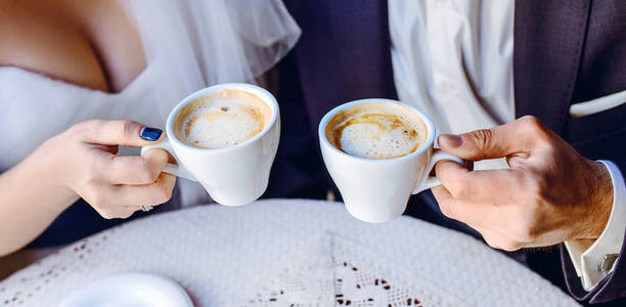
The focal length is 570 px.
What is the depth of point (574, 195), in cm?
46.6
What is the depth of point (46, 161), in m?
0.552
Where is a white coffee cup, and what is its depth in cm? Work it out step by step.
Location: (381, 174)
Opposite edges: (328, 171), (461, 164)
Size in the image = √((461 - 328)² + (171 - 164)²) = 133 px
Physical size ≈ 10.3 cm
Depth = focal length × physical size / size in the image = 570 × 10.3 / 133 = 44.1 cm
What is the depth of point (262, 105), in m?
0.500
